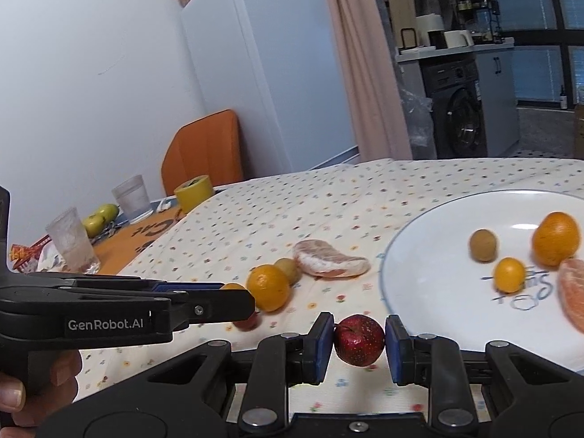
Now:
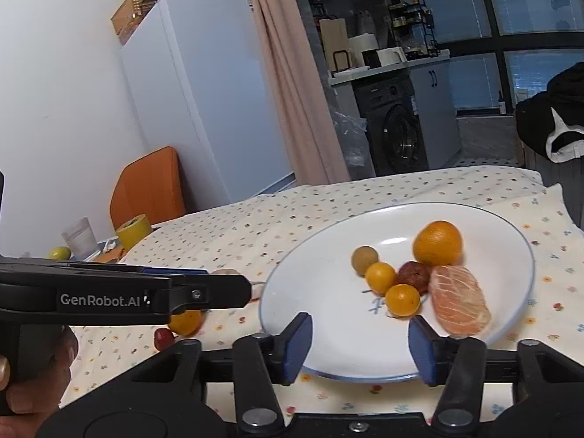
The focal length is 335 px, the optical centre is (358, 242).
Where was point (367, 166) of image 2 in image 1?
[430, 147]
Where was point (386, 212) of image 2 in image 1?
[501, 195]
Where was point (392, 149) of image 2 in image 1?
[454, 133]
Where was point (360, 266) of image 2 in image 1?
[481, 251]
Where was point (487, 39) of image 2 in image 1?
[552, 31]
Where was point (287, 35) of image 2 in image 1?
[358, 8]
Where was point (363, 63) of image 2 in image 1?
[429, 43]
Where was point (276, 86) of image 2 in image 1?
[345, 57]
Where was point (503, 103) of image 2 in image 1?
[565, 98]
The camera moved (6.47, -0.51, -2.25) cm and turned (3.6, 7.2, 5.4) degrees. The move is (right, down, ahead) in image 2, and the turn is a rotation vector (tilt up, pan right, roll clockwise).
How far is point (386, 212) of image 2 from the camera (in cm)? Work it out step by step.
Match in image 1: (501, 195)
Lens distortion: too large to triangulate
Depth ≈ 32.8 cm
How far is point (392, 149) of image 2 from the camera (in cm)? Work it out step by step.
Match in image 1: (454, 133)
Lens distortion: too large to triangulate
Depth ≈ 182.4 cm
